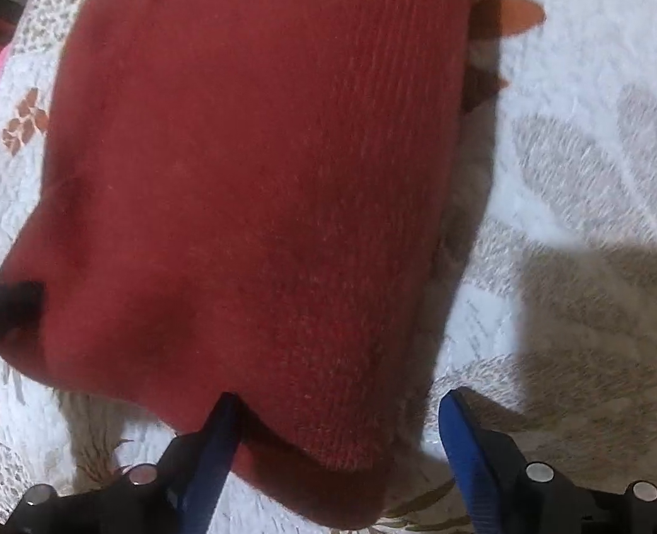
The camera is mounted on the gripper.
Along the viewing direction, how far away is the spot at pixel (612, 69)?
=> 101 mm
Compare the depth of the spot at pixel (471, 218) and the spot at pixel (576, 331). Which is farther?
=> The spot at pixel (471, 218)
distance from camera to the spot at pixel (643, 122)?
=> 95 mm
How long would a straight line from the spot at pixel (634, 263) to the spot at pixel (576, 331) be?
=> 30 mm
